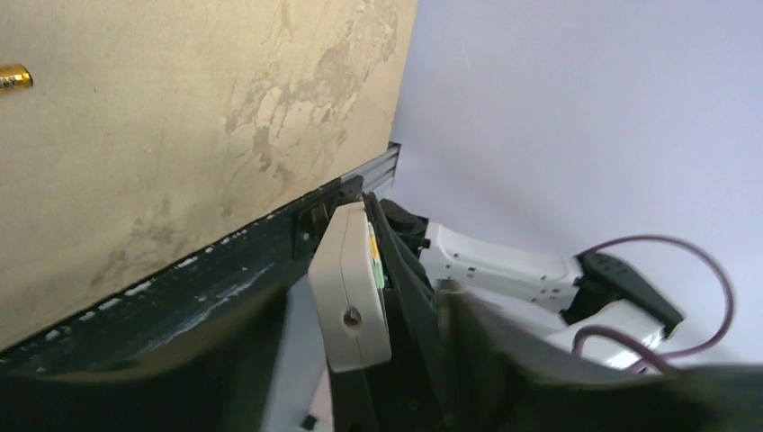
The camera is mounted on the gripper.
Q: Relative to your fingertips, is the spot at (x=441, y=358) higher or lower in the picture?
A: The spot at (x=441, y=358) is lower in the picture.
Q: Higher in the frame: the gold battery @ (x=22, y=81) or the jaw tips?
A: In the frame, the gold battery @ (x=22, y=81) appears higher than the jaw tips.
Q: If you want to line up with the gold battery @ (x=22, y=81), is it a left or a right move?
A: Looks like left.
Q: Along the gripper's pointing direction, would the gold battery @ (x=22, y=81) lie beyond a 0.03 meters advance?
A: Yes
